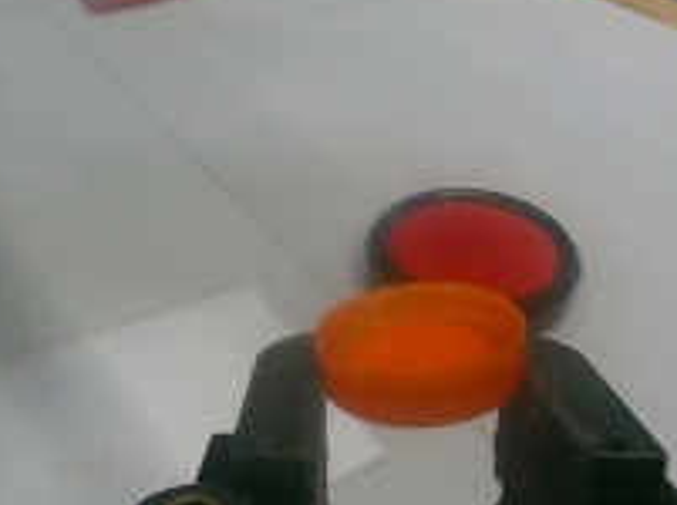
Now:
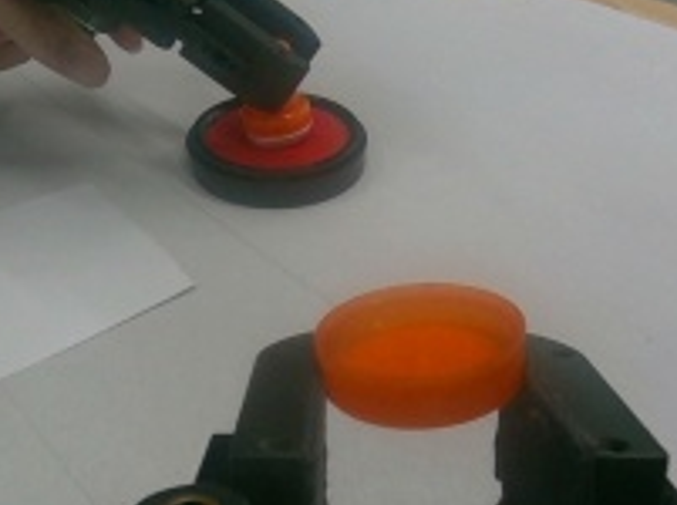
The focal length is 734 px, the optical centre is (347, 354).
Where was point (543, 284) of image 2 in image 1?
out of view
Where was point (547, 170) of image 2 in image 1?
out of view
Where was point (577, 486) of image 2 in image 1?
on the gripper
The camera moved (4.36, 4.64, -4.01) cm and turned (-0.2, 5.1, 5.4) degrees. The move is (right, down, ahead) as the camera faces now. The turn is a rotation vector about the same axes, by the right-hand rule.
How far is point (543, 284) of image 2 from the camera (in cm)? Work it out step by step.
Match in image 1: out of view, so can't triangulate
Depth ≈ 23.7 cm
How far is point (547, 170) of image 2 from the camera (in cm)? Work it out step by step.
Match in image 1: out of view, so can't triangulate
Depth ≈ 28.9 cm
